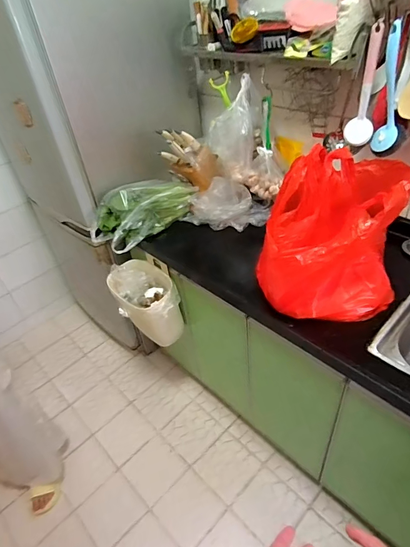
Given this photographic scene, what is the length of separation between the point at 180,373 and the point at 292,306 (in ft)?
3.425

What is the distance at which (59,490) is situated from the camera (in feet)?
4.765

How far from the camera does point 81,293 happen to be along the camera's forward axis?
202.1cm

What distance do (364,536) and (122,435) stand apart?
4.340 ft

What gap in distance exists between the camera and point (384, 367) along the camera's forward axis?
81.0cm

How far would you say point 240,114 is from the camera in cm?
113.5

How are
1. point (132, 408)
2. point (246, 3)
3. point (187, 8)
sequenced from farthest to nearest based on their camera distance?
point (132, 408)
point (187, 8)
point (246, 3)

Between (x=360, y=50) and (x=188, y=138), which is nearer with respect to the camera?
(x=360, y=50)

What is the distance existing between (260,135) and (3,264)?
1.470 metres

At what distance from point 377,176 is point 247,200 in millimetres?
411

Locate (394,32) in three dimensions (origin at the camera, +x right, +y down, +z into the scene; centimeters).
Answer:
(40.8, -51.9, 78.9)

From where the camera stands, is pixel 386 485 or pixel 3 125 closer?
pixel 386 485

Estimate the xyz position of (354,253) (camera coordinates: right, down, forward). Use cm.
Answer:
(36.9, -4.9, 90.1)

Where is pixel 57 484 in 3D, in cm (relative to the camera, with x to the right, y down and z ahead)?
(-59.4, 84.9, 145.9)

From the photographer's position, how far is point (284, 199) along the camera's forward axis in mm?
819

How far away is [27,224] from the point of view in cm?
189.1

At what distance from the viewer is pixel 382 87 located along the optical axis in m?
0.914

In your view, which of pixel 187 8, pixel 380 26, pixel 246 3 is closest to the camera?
pixel 380 26

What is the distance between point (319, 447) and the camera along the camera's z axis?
1.324m

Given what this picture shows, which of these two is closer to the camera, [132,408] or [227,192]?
[227,192]

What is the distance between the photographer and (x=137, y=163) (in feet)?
5.440

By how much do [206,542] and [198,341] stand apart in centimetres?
70.9

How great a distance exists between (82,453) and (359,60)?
168.9 centimetres
